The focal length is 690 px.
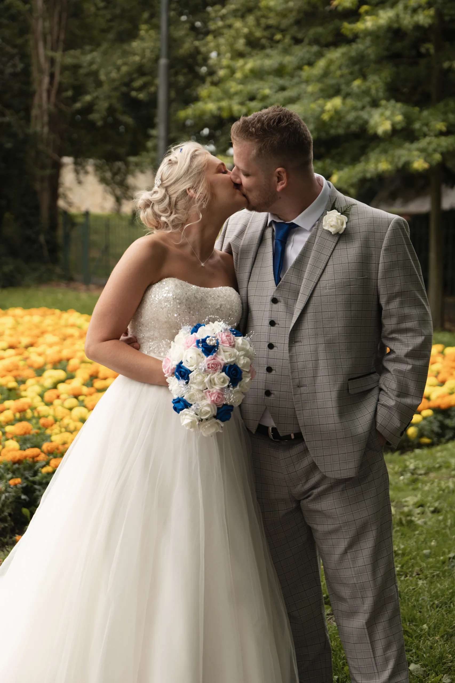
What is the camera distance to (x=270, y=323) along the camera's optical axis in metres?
2.80

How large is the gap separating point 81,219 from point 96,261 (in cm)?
212

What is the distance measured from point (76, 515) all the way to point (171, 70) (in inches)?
626

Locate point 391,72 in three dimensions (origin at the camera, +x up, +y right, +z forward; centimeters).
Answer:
(415, 254, 1065)

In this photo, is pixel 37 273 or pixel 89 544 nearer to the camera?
pixel 89 544

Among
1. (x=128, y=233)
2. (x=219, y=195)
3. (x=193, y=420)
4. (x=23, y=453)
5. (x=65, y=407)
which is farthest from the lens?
(x=128, y=233)

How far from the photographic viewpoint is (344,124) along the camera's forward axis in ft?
34.9

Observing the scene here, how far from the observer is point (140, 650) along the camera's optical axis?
97.3 inches

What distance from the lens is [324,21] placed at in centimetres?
1232

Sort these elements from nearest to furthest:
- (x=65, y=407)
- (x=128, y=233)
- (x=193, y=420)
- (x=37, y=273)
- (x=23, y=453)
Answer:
1. (x=193, y=420)
2. (x=23, y=453)
3. (x=65, y=407)
4. (x=37, y=273)
5. (x=128, y=233)

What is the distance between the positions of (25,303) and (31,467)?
8.64 metres

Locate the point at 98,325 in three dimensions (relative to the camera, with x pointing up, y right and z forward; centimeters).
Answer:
(7, -53, 280)

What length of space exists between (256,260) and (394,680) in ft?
5.81

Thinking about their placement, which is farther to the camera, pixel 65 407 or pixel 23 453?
pixel 65 407

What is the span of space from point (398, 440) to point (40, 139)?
17.7 metres

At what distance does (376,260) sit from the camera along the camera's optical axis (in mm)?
2705

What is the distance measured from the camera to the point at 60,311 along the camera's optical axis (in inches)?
403

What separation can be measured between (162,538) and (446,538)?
2502 millimetres

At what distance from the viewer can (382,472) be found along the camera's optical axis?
9.26 ft

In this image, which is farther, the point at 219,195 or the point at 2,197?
the point at 2,197

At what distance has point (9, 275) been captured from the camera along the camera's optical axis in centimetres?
1692

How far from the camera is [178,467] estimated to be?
2699 mm

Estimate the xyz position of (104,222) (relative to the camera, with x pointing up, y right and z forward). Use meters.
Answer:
(3.68, -3.81, 21.30)
